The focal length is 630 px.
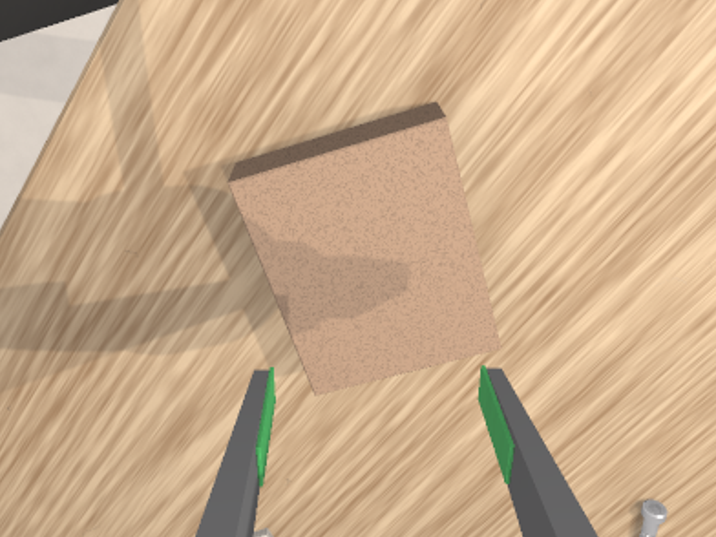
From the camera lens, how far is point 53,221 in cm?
26.9

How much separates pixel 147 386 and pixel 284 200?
0.14 m

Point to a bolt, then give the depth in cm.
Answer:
(651, 525), 35.8 cm

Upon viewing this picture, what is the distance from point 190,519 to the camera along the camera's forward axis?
358mm

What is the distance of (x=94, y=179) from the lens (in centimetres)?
26.1

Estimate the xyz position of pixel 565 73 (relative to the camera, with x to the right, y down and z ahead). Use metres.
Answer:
(0.081, -0.077, 0.248)

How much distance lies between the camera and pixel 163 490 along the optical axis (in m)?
0.35

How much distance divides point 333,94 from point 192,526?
0.26 metres

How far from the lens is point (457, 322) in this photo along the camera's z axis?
0.890ft

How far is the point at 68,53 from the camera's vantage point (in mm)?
1067

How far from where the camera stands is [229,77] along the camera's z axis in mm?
243

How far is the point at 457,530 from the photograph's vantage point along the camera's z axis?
370 mm

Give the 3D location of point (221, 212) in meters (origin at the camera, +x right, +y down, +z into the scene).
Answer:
(-0.059, -0.024, 0.270)

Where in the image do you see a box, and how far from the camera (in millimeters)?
(369, 249), 253 millimeters
